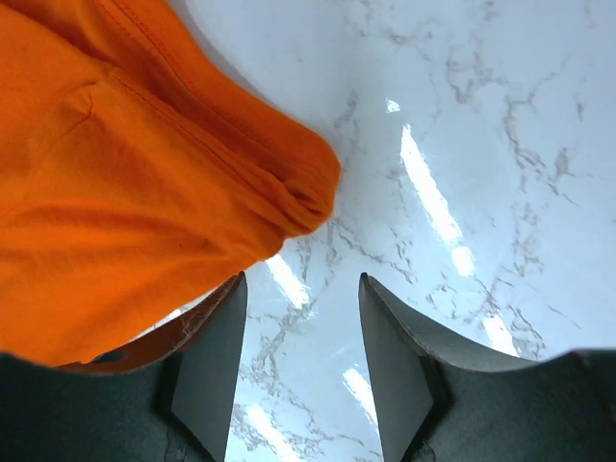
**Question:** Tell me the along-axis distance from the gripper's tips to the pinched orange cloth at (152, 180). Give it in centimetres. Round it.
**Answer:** 5

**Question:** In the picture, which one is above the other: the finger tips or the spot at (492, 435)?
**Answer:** the finger tips

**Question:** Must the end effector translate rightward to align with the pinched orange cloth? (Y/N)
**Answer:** N

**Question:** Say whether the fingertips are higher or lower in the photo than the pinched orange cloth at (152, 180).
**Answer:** lower

